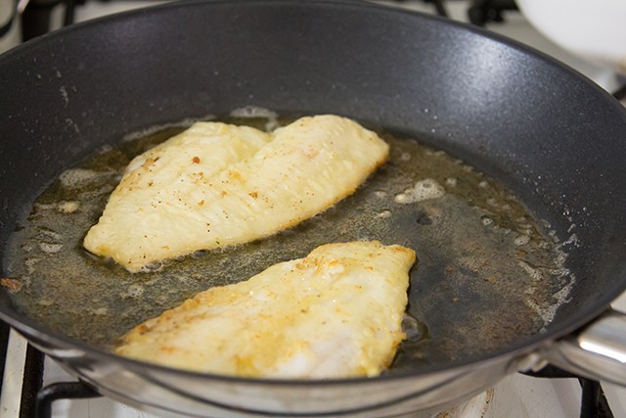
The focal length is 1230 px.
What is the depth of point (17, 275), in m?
0.495
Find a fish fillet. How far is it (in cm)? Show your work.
Pixel: (231, 186)
Endpoints: (87, 236), (383, 142)
Apparent size = √((383 − 87)² + (236 − 142)²) = 311 px
Real size ≈ 13.5 cm
Distance from the camera = focal length × real size / apparent size = 1230 × 13.5 / 311 = 53.4 cm
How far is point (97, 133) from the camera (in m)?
0.570
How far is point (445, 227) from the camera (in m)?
0.530
